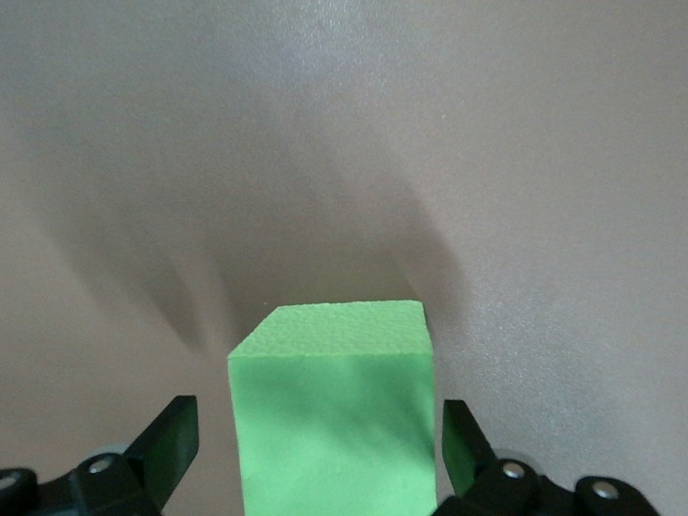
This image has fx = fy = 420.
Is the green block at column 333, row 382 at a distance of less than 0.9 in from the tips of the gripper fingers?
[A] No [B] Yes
A
